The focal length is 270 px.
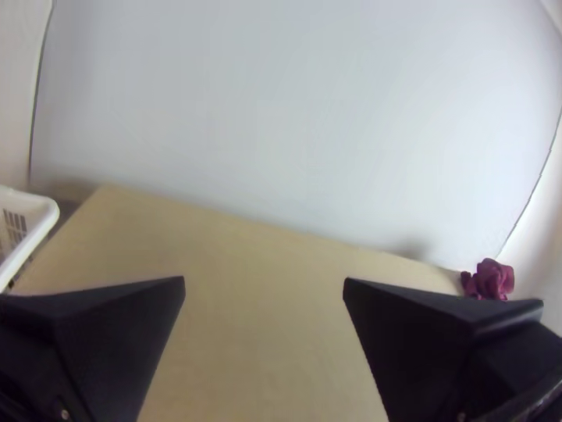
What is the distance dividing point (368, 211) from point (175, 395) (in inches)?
26.23

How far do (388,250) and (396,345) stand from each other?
83.1 cm

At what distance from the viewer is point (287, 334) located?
13.83 inches

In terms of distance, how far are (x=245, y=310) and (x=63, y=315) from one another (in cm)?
35.0

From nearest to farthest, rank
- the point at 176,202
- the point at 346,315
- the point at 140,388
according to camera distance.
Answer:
the point at 140,388 < the point at 346,315 < the point at 176,202

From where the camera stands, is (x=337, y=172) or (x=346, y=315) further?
(x=337, y=172)

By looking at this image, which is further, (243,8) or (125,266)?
(243,8)

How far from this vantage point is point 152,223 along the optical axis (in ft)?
1.483

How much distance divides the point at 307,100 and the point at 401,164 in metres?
0.317

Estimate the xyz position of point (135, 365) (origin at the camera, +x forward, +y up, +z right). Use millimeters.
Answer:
(62, -46, -42)

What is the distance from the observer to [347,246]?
646 millimetres

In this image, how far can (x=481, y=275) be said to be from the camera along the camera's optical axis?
0.663m

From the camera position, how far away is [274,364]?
30.1 centimetres

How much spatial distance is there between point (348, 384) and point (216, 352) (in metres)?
0.183

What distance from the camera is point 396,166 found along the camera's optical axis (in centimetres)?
68.6

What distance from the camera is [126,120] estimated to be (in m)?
0.541

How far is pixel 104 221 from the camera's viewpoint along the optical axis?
1.326 ft

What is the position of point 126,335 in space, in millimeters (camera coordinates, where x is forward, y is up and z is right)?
(59, -34, -42)

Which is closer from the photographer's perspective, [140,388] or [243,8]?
[140,388]

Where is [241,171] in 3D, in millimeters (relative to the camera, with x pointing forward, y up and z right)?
(641, 95, -94)

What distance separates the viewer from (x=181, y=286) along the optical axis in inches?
3.85

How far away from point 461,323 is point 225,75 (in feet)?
1.968

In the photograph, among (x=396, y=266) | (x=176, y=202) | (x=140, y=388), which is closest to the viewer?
(x=140, y=388)
